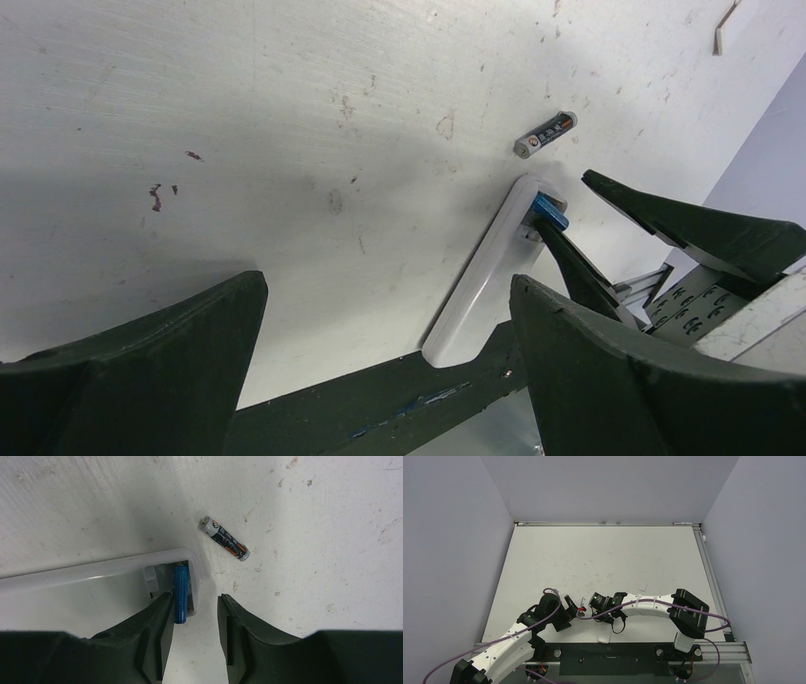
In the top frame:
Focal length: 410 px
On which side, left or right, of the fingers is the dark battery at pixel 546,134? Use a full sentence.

For alignment with the dark battery at pixel 546,134, the direction of travel is right.

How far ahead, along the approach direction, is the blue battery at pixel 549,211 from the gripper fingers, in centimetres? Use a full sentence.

The forward distance from the fingertips along the approach axis to the blue battery at pixel 549,211 is 7.8 centimetres.

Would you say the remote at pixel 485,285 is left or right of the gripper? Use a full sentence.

Horizontally, the remote at pixel 485,285 is offset from the gripper to the right.

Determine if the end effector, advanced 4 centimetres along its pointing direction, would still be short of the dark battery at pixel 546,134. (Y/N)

Y

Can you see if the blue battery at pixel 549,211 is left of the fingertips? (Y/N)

N

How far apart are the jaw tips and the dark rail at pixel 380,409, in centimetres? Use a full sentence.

Distance from the claw tips to the dark rail at pixel 380,409 is estimated at 16.7 centimetres.

